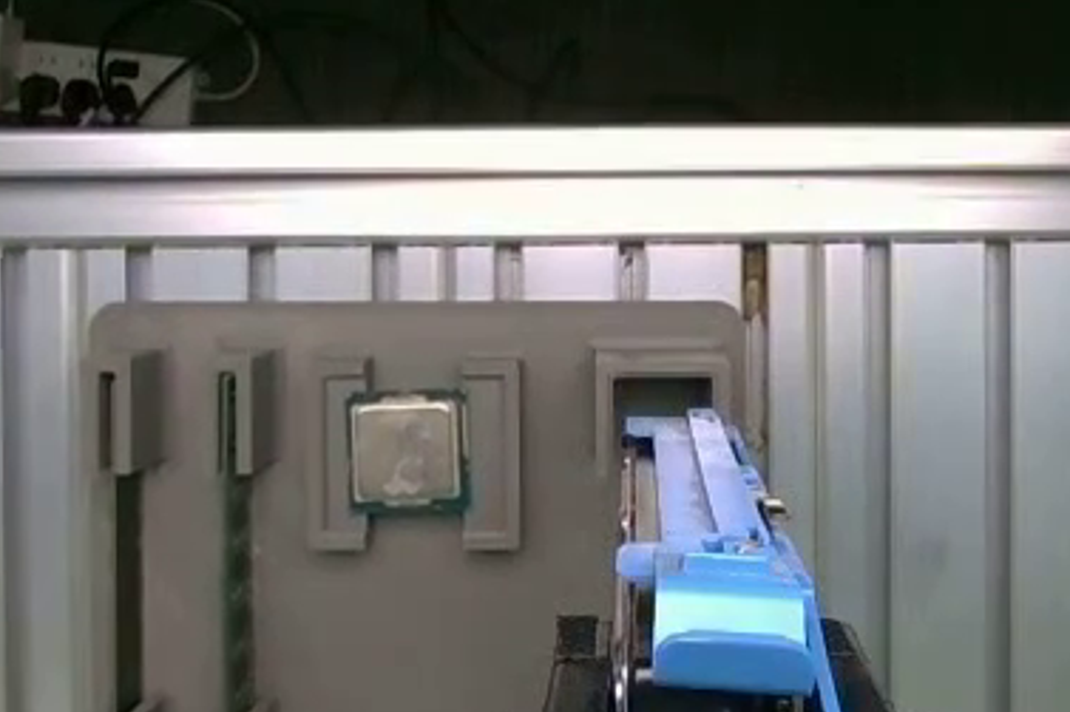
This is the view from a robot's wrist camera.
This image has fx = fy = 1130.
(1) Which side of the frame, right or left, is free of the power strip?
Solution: right
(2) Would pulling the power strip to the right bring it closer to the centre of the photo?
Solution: yes
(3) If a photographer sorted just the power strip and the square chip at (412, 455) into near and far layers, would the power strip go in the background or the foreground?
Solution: the background
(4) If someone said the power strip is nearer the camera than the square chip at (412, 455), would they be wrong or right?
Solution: wrong
